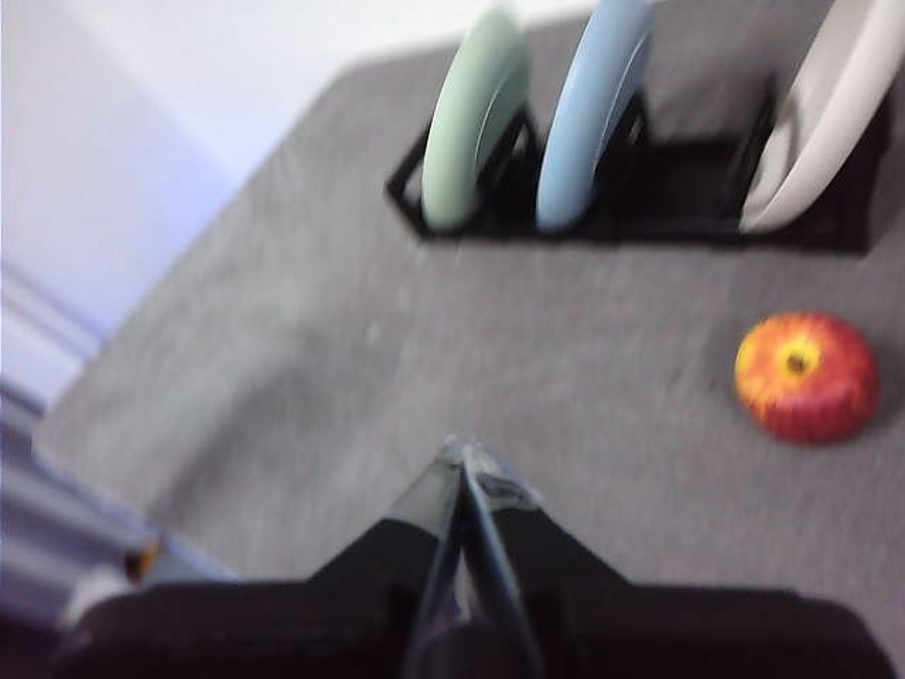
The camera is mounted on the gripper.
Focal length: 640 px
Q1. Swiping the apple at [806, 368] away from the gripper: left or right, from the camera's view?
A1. Right

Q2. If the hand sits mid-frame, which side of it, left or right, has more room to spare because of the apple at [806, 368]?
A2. Left

